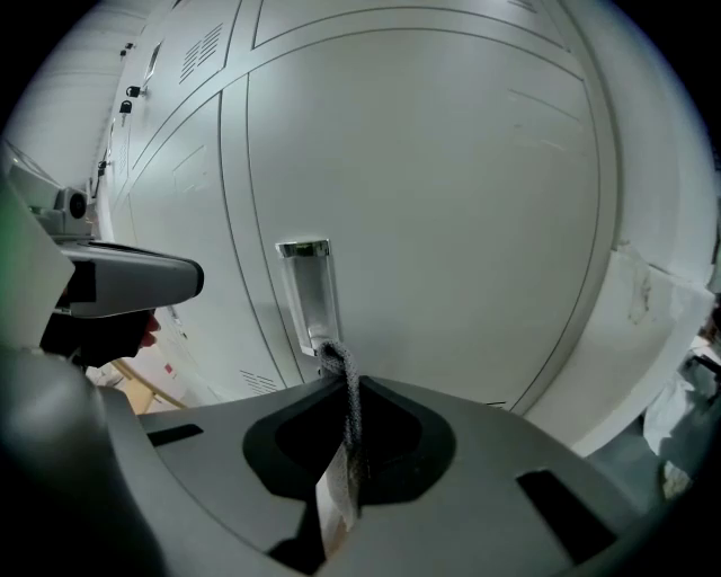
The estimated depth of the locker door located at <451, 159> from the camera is 7.4 centimeters.
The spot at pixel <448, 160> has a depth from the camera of 7.4 centimeters.
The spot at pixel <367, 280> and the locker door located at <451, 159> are 8.9 centimeters apart.
